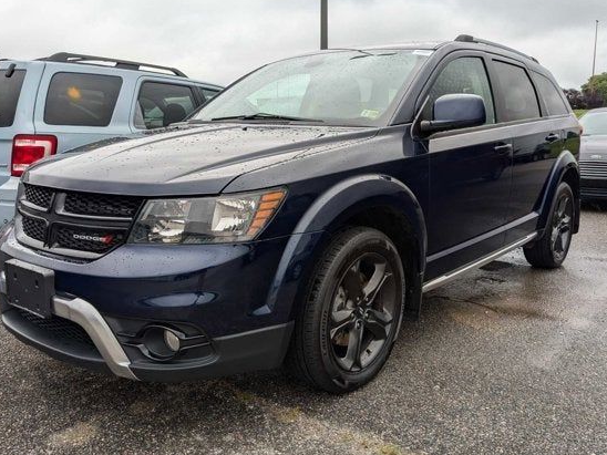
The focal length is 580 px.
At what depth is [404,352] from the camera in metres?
3.16

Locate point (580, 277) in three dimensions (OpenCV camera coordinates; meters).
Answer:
(2.34, 0.42, 4.81)

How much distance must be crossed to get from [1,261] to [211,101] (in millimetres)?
1833

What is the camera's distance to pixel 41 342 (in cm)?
236

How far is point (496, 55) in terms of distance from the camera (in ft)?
13.1

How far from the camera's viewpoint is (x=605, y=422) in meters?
2.42

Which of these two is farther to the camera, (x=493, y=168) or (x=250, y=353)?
(x=493, y=168)

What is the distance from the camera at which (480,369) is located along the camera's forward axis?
116 inches

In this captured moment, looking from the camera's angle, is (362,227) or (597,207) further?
(597,207)

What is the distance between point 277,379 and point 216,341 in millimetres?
765

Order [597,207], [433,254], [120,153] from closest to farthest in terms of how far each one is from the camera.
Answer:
[120,153] < [433,254] < [597,207]

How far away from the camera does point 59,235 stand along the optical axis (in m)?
2.33

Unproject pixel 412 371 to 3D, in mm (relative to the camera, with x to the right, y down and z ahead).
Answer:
(556, 734, 2914)

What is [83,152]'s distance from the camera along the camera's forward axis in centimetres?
271

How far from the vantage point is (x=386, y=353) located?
284 centimetres

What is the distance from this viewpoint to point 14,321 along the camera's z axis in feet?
8.41

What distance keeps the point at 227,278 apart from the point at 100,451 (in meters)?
0.84

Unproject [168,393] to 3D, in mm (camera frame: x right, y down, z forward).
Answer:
(-621, 768, 2661)

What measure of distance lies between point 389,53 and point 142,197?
193 cm

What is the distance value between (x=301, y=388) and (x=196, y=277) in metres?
0.95

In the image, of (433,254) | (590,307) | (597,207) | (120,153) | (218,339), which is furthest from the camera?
(597,207)

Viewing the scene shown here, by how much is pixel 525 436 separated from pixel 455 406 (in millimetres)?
330

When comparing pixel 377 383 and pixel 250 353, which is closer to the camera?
pixel 250 353
